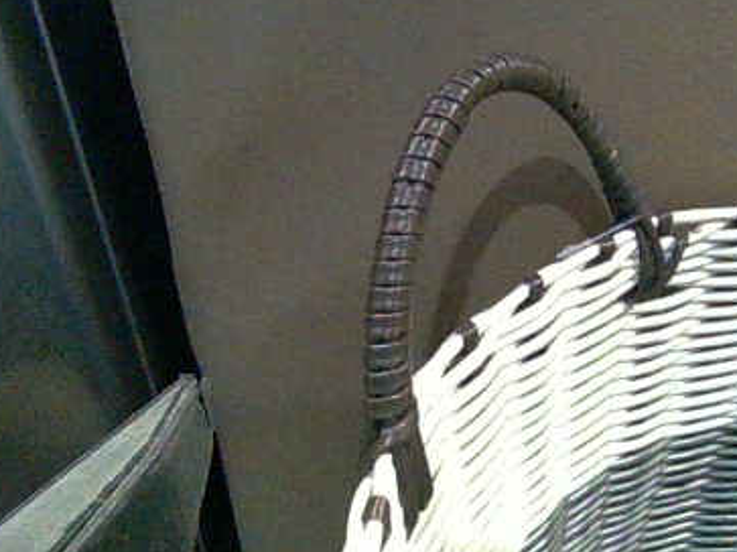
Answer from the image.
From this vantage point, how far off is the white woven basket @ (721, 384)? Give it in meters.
about 0.341 m
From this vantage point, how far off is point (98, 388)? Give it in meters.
about 0.390 m
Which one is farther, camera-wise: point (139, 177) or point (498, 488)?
point (139, 177)
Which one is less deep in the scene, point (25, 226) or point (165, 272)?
point (25, 226)
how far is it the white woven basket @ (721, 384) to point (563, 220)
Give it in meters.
about 0.102 m
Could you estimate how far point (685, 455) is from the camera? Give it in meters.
about 0.361 m
